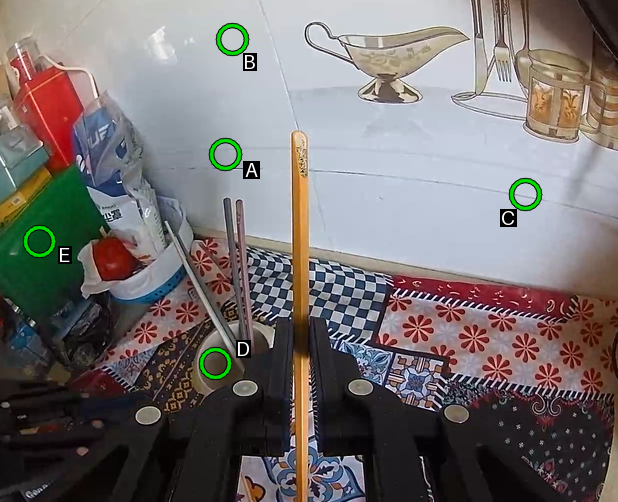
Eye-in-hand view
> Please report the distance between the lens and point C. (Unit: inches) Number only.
9.2
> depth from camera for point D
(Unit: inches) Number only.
12.0
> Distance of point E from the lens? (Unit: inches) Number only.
14.9
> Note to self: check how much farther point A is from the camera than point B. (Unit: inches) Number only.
5.0
